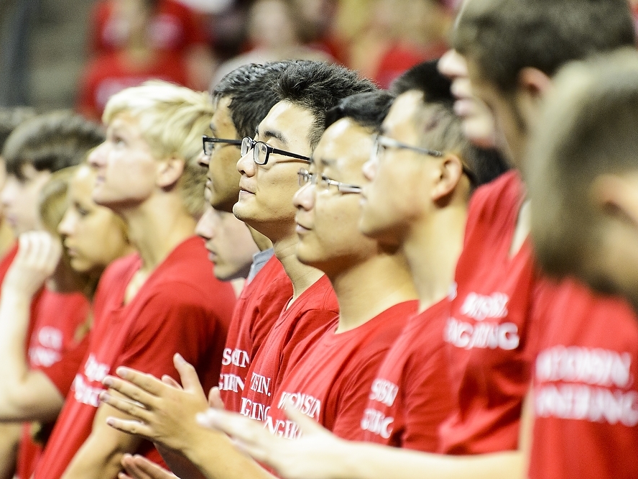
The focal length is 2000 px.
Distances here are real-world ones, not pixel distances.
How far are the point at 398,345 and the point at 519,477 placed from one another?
3.20 feet

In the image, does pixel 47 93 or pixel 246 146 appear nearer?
pixel 246 146

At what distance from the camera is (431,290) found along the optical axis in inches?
176

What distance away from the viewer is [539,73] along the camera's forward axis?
346 centimetres

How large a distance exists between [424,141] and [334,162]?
644 mm

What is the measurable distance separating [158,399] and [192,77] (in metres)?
11.9

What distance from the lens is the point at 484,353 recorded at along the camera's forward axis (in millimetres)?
3662

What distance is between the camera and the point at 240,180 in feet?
20.3

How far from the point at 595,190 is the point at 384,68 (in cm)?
1220

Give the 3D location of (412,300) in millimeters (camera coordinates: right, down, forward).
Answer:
(234, 153, 5001)

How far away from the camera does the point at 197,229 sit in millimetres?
6967

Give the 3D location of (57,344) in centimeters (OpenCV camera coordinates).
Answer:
(-113, 46, 867)

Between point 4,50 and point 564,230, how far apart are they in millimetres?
15393

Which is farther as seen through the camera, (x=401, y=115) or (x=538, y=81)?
(x=401, y=115)

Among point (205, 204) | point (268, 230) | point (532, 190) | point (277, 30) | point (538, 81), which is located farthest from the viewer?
point (277, 30)

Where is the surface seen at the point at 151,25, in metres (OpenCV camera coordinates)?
(-1.37, -1.75, 16.41)

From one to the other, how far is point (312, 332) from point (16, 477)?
169 inches

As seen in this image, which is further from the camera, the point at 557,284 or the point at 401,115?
the point at 401,115

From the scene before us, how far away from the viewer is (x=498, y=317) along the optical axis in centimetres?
365

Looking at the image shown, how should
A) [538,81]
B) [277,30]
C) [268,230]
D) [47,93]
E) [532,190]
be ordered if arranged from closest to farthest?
1. [532,190]
2. [538,81]
3. [268,230]
4. [277,30]
5. [47,93]

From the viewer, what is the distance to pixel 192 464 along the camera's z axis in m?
4.95

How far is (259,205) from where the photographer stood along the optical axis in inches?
230

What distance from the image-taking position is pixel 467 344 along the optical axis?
3.77m
